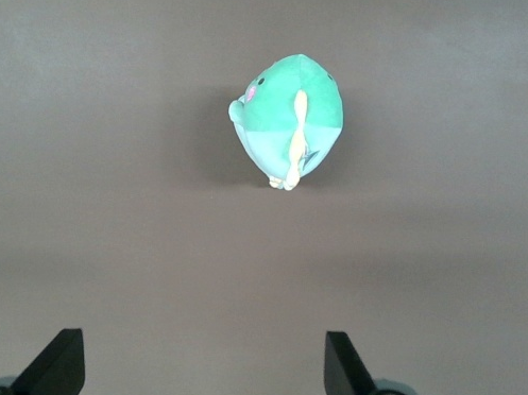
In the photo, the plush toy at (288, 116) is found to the right of the gripper.
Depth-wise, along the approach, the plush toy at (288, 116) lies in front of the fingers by 243 millimetres.
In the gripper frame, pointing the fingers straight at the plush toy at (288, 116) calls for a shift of 64 millimetres to the right and 105 millimetres up.
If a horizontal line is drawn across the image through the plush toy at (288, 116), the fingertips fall below it.
